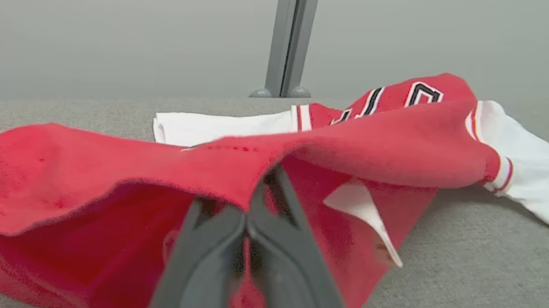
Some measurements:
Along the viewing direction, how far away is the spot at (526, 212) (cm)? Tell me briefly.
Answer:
The camera sees the spot at (526, 212) at a depth of 34.9 cm.
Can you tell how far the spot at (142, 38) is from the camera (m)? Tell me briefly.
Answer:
From the viewpoint of this photo, the spot at (142, 38) is 0.620 m away.
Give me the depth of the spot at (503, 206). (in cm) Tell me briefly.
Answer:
From the viewpoint of this photo, the spot at (503, 206) is 34.8 cm away.
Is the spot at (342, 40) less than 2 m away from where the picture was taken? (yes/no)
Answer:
Yes
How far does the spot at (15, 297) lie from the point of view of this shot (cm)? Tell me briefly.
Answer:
From where the picture was taken, the spot at (15, 297) is about 22.0 cm away.
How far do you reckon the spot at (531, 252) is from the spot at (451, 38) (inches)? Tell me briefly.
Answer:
distance from the spot at (531, 252) to the spot at (451, 38) is roughly 21.3 in
